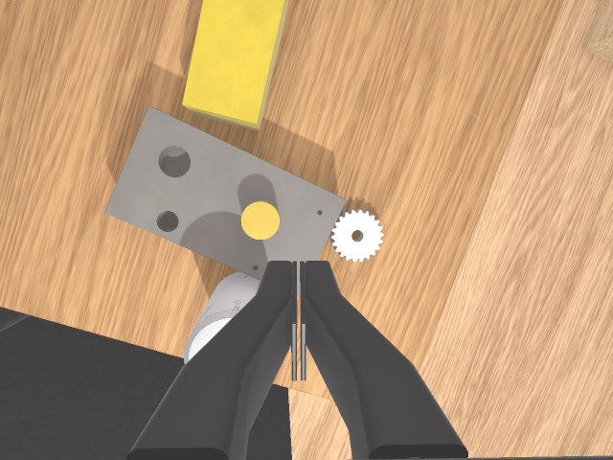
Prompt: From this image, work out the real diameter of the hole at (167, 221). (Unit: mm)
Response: 18 millimetres

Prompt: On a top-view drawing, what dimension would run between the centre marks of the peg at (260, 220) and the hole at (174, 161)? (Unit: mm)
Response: 84 millimetres

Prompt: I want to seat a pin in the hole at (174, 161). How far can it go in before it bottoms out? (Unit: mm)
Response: 19 millimetres

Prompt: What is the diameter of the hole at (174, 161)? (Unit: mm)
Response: 26 millimetres

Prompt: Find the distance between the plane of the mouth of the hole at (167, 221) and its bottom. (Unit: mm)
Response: 32 millimetres

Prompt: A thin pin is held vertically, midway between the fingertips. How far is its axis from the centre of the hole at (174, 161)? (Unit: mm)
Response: 102 millimetres

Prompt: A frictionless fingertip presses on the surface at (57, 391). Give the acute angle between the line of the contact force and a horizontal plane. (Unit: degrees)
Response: 0 deg

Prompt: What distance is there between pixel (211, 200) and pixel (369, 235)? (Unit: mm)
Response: 150 millimetres

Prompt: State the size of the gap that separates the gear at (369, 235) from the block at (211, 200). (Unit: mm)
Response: 6 millimetres

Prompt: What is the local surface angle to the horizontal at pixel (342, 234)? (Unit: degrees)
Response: 0 deg

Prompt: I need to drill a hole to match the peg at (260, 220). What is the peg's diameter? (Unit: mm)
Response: 30 millimetres

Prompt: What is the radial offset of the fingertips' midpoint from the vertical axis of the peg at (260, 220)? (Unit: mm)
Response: 20 millimetres

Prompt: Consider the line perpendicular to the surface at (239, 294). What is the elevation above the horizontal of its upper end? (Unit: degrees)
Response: 0 deg

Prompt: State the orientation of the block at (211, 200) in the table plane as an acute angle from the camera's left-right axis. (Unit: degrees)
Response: 25 deg

